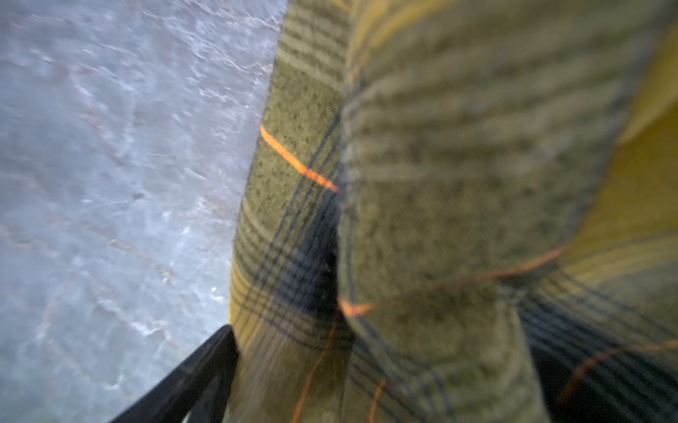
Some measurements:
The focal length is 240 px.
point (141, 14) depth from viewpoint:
11.2 cm.
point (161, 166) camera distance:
11.6 cm.
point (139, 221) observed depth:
11.9 cm.
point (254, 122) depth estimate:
11.0 cm.
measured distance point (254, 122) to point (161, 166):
5.1 cm.
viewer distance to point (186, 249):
11.6 cm.
